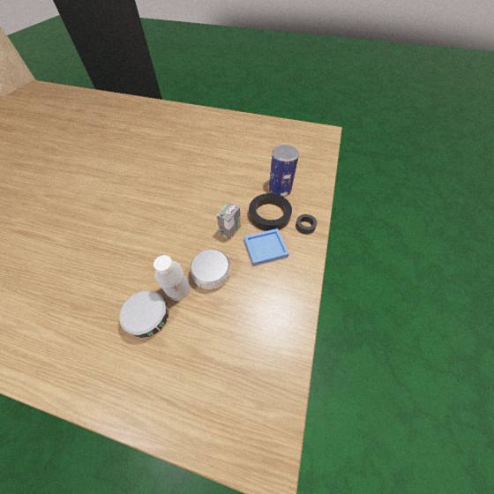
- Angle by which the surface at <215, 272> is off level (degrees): 0 degrees
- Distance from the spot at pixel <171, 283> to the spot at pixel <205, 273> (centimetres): 8 centimetres
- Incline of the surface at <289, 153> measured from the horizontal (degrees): 1 degree
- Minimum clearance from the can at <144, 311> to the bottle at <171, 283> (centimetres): 1 centimetre
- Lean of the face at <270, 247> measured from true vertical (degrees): 90 degrees
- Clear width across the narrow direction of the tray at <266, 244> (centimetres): 6 centimetres
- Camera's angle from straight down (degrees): 34 degrees
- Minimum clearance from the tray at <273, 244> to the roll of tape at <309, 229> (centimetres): 5 centimetres
